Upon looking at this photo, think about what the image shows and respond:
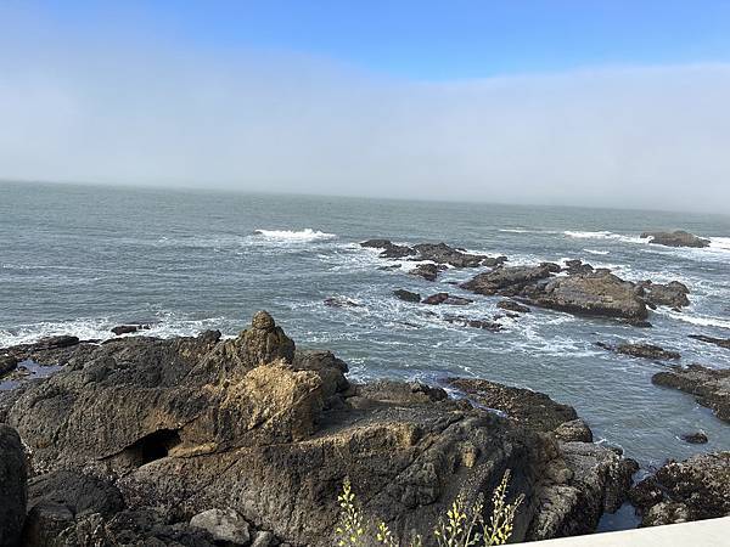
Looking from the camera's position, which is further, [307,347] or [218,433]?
[307,347]

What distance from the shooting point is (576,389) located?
32344mm

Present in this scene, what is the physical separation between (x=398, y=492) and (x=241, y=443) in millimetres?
5316

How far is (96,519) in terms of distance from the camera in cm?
1217

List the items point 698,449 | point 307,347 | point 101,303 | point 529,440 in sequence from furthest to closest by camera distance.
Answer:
point 101,303 > point 307,347 > point 698,449 > point 529,440

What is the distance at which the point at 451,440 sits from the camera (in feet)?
56.6

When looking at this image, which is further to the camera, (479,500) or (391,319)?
(391,319)

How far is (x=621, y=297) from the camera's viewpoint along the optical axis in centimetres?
5062

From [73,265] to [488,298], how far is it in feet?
139

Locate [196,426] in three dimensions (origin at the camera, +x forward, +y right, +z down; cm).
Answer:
(1839, -557, 505)

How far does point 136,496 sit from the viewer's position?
1756 centimetres

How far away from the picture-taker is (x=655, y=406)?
3036cm

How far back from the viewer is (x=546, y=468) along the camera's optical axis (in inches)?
764

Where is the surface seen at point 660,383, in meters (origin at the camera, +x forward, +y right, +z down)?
(33.62, 17.83, 6.65)

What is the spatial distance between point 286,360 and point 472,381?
14.8 meters

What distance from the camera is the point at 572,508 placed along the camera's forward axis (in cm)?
1750

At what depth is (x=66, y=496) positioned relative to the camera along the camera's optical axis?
15.1m

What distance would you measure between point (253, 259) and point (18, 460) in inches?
2272

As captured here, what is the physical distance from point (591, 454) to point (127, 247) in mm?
64611

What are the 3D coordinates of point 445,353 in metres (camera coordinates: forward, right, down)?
(37.19, 5.41, 5.32)

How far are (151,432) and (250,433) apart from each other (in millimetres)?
3641

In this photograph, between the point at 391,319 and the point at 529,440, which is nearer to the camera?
the point at 529,440

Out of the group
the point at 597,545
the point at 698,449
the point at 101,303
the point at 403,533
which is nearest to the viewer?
the point at 597,545
